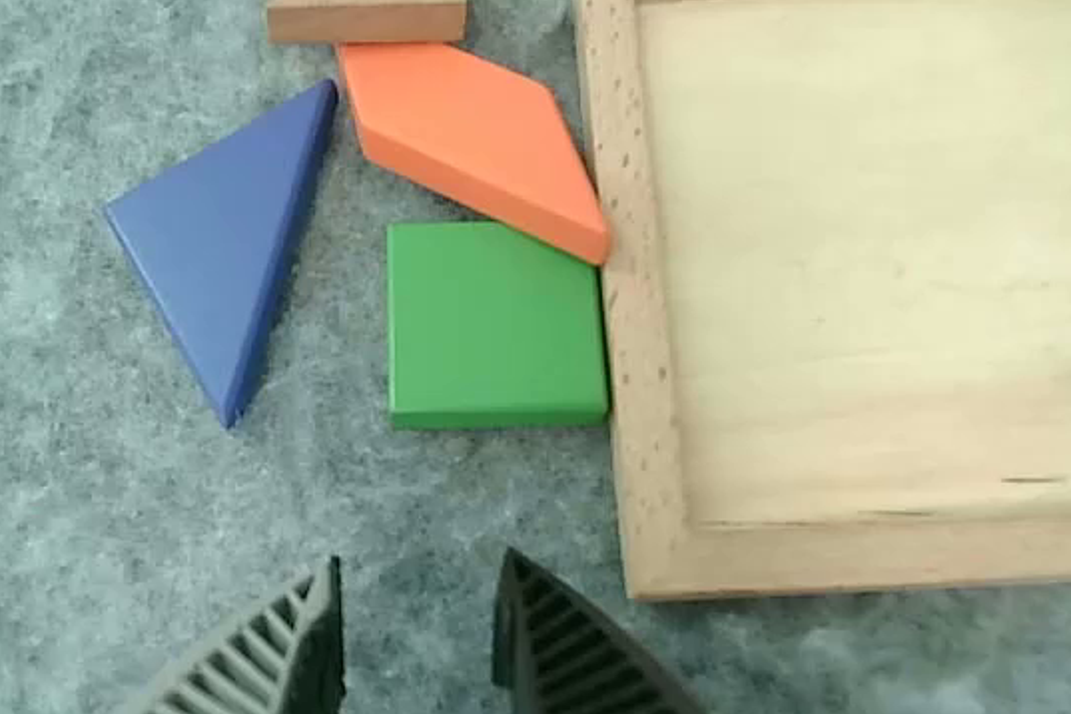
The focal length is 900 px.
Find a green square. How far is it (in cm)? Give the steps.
Location: (493, 324)
Edge pixels: (387, 327), (600, 321)
Apparent size = √((600 - 387)² + (327 - 321)²) = 213 px
Real size ≈ 3.4 cm
Depth = focal length × real size / apparent size = 900 × 3.4 / 213 = 14.4 cm
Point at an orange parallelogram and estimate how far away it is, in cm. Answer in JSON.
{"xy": [471, 138], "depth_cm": 14.9}
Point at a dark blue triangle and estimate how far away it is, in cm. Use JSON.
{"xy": [226, 244], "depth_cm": 15.1}
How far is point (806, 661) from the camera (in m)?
0.138
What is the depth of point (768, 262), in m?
0.149
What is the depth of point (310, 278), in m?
0.155
